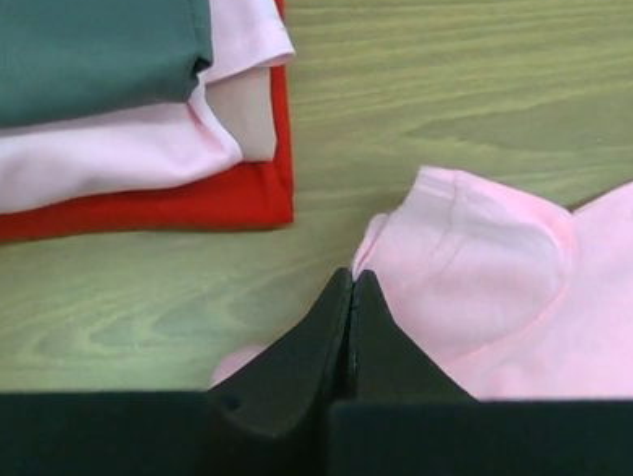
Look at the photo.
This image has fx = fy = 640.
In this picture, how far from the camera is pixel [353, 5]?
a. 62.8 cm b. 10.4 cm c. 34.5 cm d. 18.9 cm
c. 34.5 cm
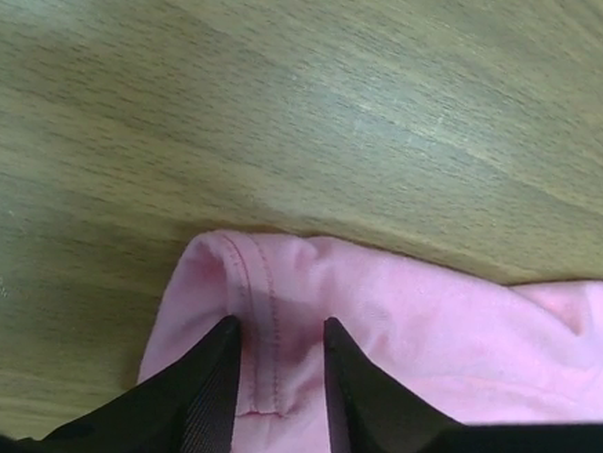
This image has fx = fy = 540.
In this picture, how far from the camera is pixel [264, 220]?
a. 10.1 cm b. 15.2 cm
b. 15.2 cm
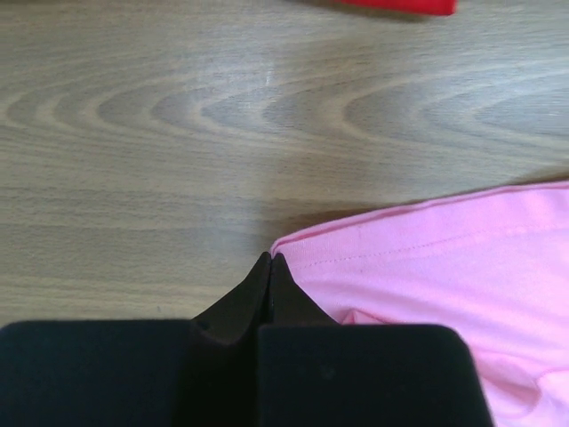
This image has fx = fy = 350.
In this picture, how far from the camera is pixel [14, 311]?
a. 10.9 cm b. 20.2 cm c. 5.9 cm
b. 20.2 cm
